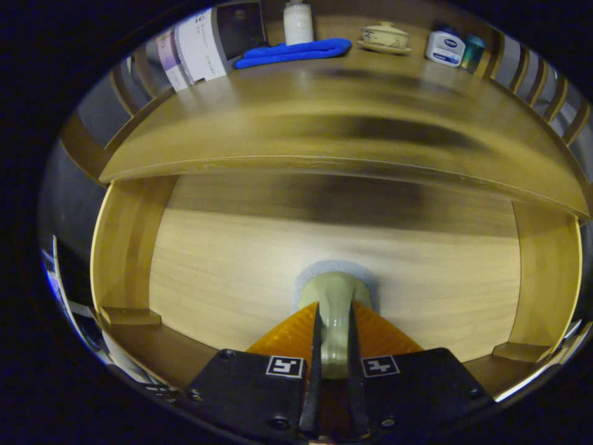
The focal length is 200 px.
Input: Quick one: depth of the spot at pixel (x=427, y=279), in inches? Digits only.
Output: 6.5
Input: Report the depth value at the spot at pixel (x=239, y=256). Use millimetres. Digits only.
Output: 218
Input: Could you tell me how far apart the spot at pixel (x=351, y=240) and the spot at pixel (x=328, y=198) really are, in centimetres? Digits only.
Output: 6.3
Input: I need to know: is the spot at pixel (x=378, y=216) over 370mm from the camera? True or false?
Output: false
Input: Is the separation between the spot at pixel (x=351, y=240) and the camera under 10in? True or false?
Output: true
